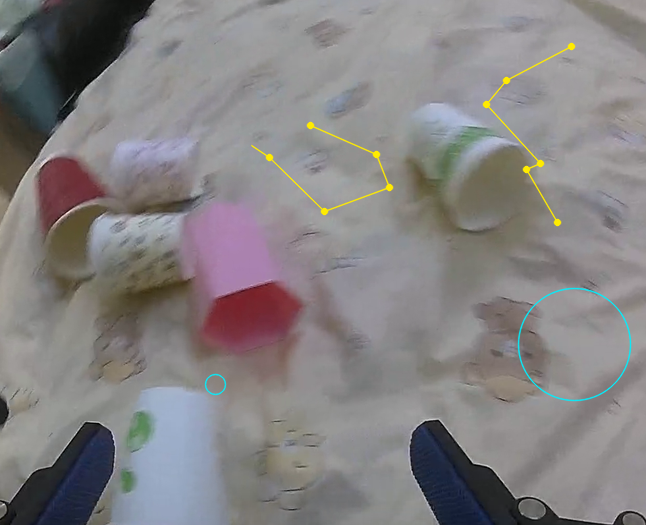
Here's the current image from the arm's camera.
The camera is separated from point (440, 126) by 27 centimeters.
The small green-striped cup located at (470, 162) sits 24 centimeters from the camera.
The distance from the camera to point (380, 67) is 40 centimeters.
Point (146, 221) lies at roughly 29 centimeters from the camera.
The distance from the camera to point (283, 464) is 20 centimeters.
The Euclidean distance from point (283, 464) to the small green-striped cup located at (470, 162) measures 21 centimeters.
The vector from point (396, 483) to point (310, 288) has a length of 14 centimeters.
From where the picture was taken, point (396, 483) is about 19 centimeters away.
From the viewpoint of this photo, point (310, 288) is 28 centimeters away.
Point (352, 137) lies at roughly 35 centimeters from the camera.
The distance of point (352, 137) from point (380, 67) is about 11 centimeters.
